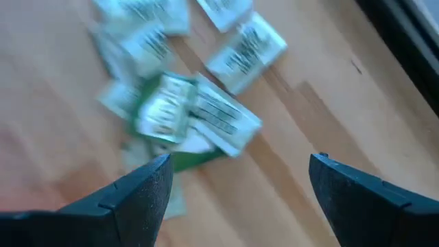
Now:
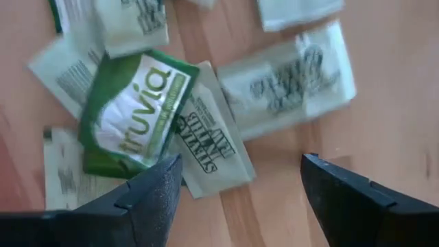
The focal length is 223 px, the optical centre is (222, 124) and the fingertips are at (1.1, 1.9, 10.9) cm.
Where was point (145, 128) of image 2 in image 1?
[172, 117]
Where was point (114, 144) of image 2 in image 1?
[153, 130]
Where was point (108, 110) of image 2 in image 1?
[147, 110]
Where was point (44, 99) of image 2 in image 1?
[112, 121]
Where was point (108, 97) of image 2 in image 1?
[145, 103]
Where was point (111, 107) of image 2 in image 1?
[149, 108]
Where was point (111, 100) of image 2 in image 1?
[147, 104]
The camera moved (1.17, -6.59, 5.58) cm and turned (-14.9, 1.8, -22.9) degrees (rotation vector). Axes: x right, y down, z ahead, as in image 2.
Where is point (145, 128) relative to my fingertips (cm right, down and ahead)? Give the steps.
Match in image 1: (172, 117)
Lens distortion: small
Without the rotation = (172, 117) rotated by (14.9, -1.8, 22.9) degrees = (181, 36)
Shift in y = 36 - 128 = -92 px
Pixels from centre = 36 - 124 = -88 px
Depth = (focal length · move down - pixels from centre · move ahead) / shift = (223 · (-6.59) - (-88) · 5.58) / (-92) = (-1469.57 - (-491.04)) / (-92) = -978.53 / (-92) = 10.6 cm
Right of the camera = (x - centre x) · depth / focal length = (145 - 222) · 10.6 / 223 = -3.7 cm
Down from the camera = (y - centre y) · depth / focal length = (128 - 124) · 10.6 / 223 = 0.2 cm
Offset = (right, down, depth) - fingertips = (-3.7, 0.2, 10.6) - (1.1, 1.9, 10.9) = (-4.8, -1.7, -0.3) cm
Between the fingers? maybe
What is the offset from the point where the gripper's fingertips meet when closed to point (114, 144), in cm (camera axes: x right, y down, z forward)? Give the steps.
Match in image 1: (153, 130)
Lens distortion: small
Without the rotation = (153, 130) rotated by (14.9, -1.8, 22.9) degrees = (157, 42)
Shift in y = 42 - 144 = -102 px
Pixels from centre = 42 - 124 = -82 px
Depth = (focal length · move down - pixels from centre · move ahead) / shift = (223 · (-6.59) - (-82) · 5.58) / (-102) = (-1469.57 - (-457.56)) / (-102) = -1012.01 / (-102) = 9.9 cm
Right of the camera = (x - centre x) · depth / focal length = (114 - 222) · 9.9 / 223 = -4.8 cm
Down from the camera = (y - centre y) · depth / focal length = (144 - 124) · 9.9 / 223 = 0.9 cm
Offset = (right, down, depth) - fingertips = (-4.8, 0.9, 9.9) - (1.1, 1.9, 10.9) = (-5.9, -1.0, -1.0) cm
Between the fingers? no
